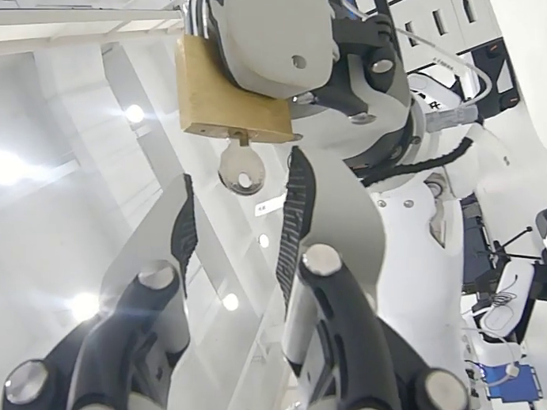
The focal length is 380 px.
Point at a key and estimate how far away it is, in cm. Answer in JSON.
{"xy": [242, 171], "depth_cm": 13.1}
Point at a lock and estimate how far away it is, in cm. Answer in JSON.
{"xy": [226, 95], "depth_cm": 12.6}
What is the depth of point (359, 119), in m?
0.172
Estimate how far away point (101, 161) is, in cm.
402.9
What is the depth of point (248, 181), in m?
0.130
